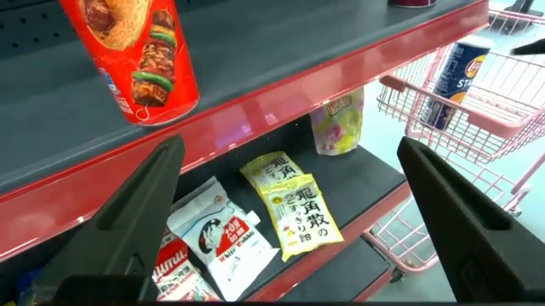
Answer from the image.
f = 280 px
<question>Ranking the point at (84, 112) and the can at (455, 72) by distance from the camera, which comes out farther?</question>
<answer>can at (455, 72)</answer>
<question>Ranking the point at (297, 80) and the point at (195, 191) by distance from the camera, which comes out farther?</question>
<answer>point at (195, 191)</answer>
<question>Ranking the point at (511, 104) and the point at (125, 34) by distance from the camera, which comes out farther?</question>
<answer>point at (511, 104)</answer>
